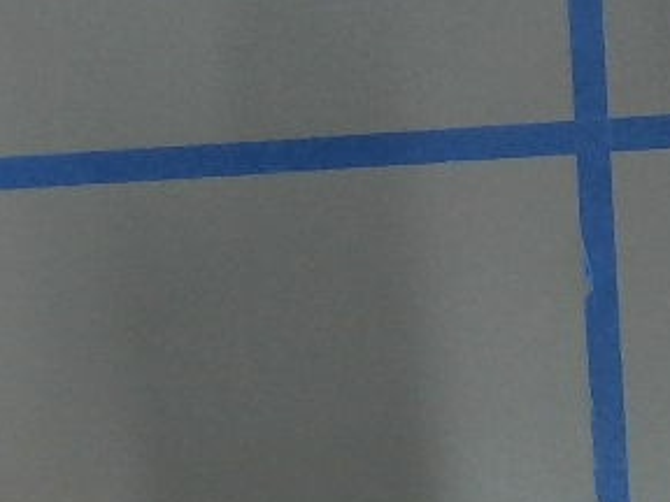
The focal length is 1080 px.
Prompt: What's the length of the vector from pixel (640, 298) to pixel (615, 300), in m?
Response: approx 0.007 metres

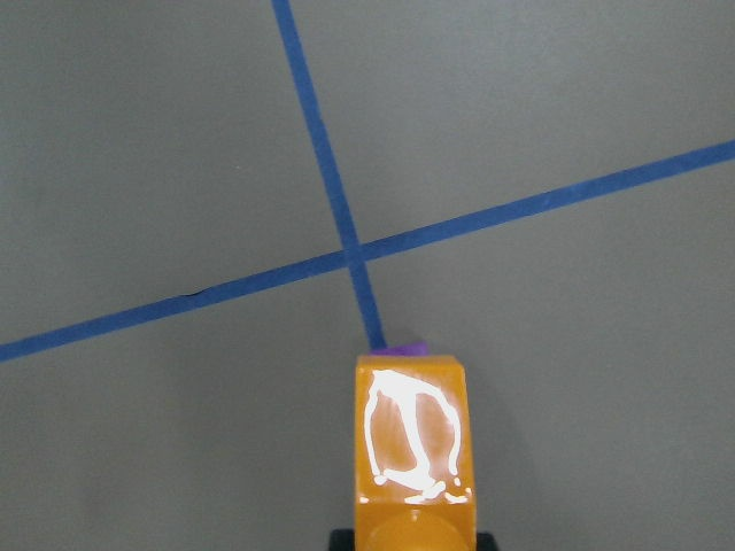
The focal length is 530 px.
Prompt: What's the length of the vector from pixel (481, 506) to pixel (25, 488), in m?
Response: approx 0.262 metres

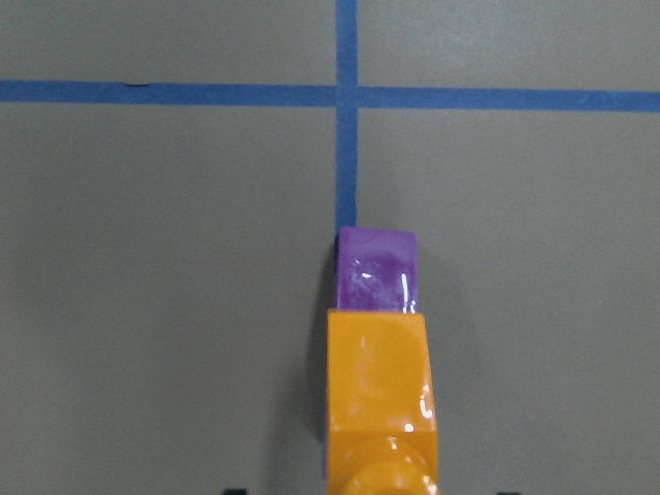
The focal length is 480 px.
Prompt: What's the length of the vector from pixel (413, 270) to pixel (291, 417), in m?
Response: approx 0.085 metres

